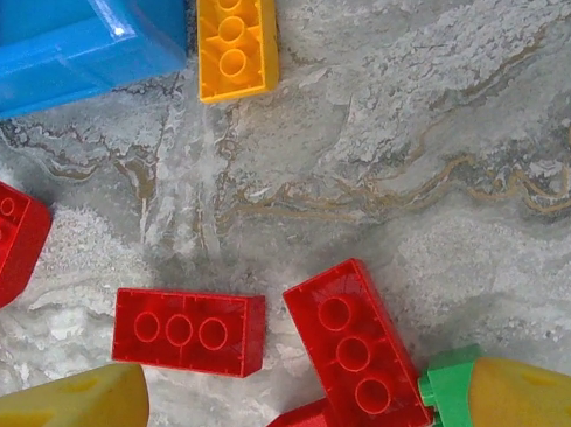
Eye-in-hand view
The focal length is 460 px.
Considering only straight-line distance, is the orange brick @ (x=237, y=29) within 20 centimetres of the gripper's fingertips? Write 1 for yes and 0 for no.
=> 1
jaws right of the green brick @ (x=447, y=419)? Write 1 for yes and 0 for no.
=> 0
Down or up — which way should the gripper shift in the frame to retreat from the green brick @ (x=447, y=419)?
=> Up.
